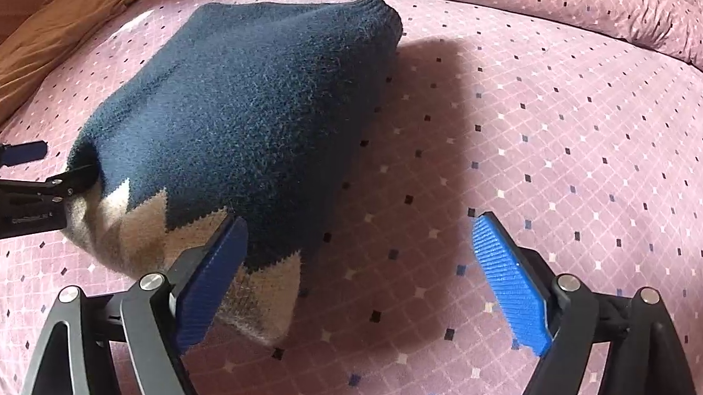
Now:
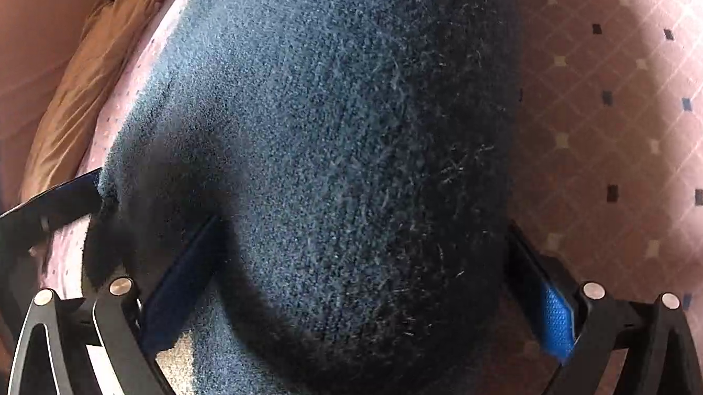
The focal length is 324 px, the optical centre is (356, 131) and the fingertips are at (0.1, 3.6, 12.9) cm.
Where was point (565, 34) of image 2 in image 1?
[406, 117]
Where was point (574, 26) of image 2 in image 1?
[413, 114]
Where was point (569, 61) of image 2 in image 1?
[402, 132]
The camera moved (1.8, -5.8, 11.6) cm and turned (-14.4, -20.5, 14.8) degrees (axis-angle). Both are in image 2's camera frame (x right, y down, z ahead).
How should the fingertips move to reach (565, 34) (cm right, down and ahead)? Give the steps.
Same point in image 1: (406, 117)
Lens distortion: too large to triangulate
Depth ≈ 15.3 cm
Right of the camera ≈ 12.1 cm
Down from the camera ≈ -5.6 cm
Offset = (right, down, depth) − fingertips = (12.1, -5.6, 15.3) − (0.1, 3.6, 12.9) = (12.0, -9.2, 2.4) cm
Between the fingers? no
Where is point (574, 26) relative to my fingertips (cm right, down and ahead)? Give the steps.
Same point in image 1: (413, 114)
Lens distortion: too large to triangulate
Depth ≈ 15.2 cm
Right of the camera ≈ 12.8 cm
Down from the camera ≈ -6.2 cm
Offset = (right, down, depth) − fingertips = (12.8, -6.2, 15.2) − (0.1, 3.6, 12.9) = (12.7, -9.8, 2.3) cm
Between the fingers? no
